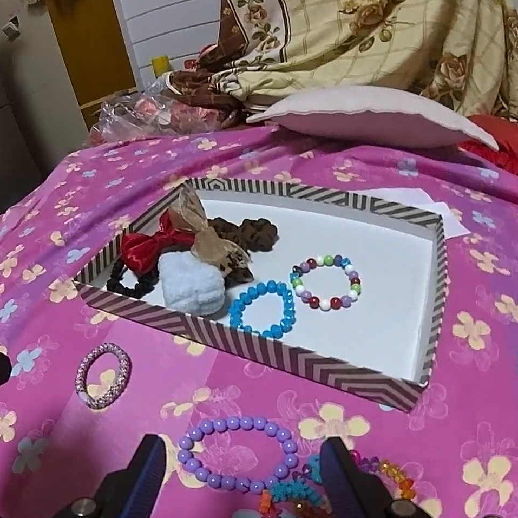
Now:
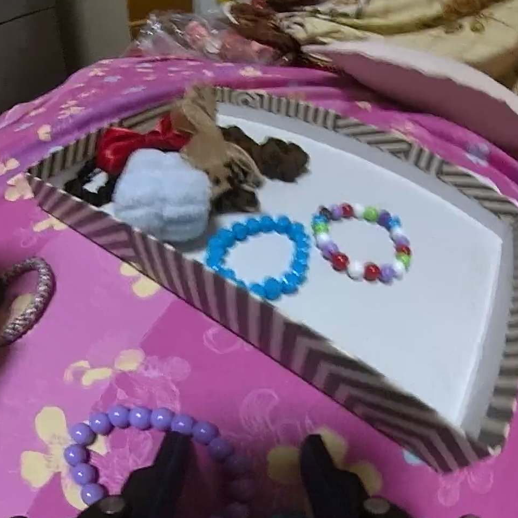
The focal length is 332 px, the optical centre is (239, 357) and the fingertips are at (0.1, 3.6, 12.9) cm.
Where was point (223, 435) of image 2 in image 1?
[271, 421]
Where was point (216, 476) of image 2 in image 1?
[273, 443]
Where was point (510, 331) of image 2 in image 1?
[434, 313]
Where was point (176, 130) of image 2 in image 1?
[176, 228]
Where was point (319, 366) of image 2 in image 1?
[314, 368]
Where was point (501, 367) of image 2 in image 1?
[430, 337]
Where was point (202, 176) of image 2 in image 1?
[214, 269]
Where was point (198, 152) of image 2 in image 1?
[204, 249]
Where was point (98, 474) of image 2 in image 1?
[201, 463]
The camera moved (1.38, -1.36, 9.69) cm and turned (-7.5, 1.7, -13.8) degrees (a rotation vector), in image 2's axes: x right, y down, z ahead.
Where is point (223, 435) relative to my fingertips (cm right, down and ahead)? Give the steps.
Match in image 1: (271, 421)
Lens distortion: small
Corrected for the turn = (271, 421) rotated by (7.5, -1.7, 13.8) degrees = (250, 382)
Shift in y = 382 − 435 = -53 px
Pixels from centre = 382 − 357 = 25 px
Depth = (focal length × move down − pixels from centre × move ahead) / shift = (332 × (-1.36) − 25 × 9.69) / (-53) = (-451.52 − 242.25) / (-53) = -693.77 / (-53) = 13.1 cm
Right of the camera = (x − centre x) × depth / focal length = (223 − 239) × 13.1 / 332 = -0.6 cm
Down from the camera = (y − centre y) × depth / focal length = (435 − 357) × 13.1 / 332 = 3.1 cm
Offset = (right, down, depth) − fingertips = (-0.6, 3.1, 13.1) − (0.1, 3.6, 12.9) = (-0.7, -0.5, 0.2) cm
Between the fingers? yes
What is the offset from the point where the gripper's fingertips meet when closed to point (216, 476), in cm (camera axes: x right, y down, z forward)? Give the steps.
Match in image 1: (273, 443)
Lens distortion: small
Corrected for the turn = (273, 443) rotated by (7.5, -1.7, 13.8) degrees = (247, 402)
Shift in y = 402 − 476 = -74 px
Pixels from centre = 402 − 357 = 45 px
Depth = (focal length × move down − pixels from centre × move ahead) / shift = (332 × (-1.36) − 45 × 9.69) / (-74) = (-451.52 − 436.05) / (-74) = -887.57 / (-74) = 12.0 cm
Right of the camera ≈ -0.9 cm
Down from the camera ≈ 4.5 cm
Offset = (right, down, depth) − fingertips = (-0.9, 4.5, 12.0) − (0.1, 3.6, 12.9) = (-1.0, 0.9, -0.9) cm
Between the fingers? yes
